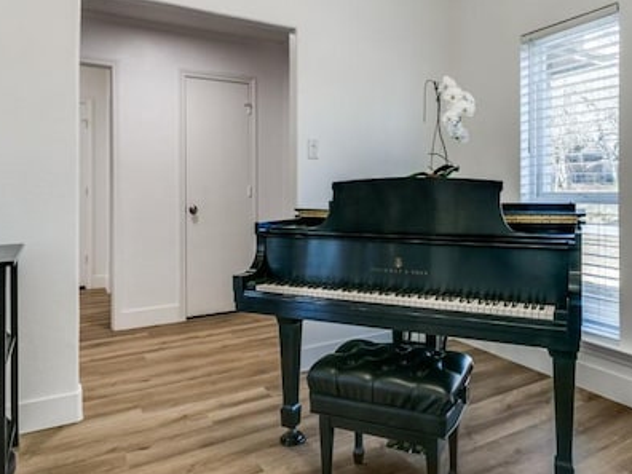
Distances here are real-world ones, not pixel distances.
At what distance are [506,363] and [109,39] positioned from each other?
3.98 metres

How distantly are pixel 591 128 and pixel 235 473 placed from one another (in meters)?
2.52

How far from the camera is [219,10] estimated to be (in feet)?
9.18

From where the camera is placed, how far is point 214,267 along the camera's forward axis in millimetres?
4698

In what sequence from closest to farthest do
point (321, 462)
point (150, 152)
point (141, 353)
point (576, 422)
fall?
1. point (321, 462)
2. point (576, 422)
3. point (141, 353)
4. point (150, 152)

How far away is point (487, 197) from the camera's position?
190cm

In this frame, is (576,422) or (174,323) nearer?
(576,422)

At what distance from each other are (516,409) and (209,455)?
1.50 meters

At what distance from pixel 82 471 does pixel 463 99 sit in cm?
246

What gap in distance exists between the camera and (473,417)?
2424mm

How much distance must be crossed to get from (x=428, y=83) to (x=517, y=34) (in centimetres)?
74

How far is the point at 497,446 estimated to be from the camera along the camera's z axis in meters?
2.14

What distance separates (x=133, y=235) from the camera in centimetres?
437

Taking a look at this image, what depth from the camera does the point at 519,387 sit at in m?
2.77

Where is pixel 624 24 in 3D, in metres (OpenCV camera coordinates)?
(1.65, -1.13, 2.31)

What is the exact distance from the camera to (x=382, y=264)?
2.06 meters

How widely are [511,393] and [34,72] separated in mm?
2949

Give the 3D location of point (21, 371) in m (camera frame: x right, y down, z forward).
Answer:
(-1.35, 0.61, 2.56)

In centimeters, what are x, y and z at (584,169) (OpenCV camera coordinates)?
(160, -40, 266)

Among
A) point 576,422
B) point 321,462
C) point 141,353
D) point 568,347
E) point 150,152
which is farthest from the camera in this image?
point 150,152

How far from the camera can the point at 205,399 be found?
2823 millimetres

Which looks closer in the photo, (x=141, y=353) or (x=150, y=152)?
(x=141, y=353)

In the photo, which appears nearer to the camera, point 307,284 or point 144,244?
point 307,284
